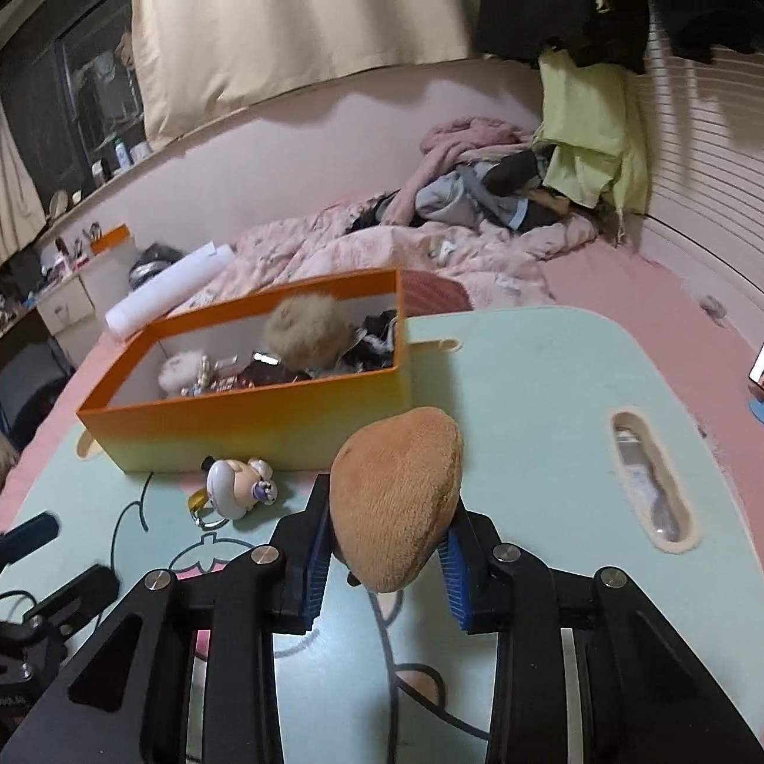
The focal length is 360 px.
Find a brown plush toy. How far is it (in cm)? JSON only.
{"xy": [398, 497], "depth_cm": 8.7}
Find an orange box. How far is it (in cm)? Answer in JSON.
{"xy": [266, 417], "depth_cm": 17.8}
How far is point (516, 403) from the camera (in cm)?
22.3
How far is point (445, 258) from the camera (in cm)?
58.9
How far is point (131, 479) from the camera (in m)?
0.232
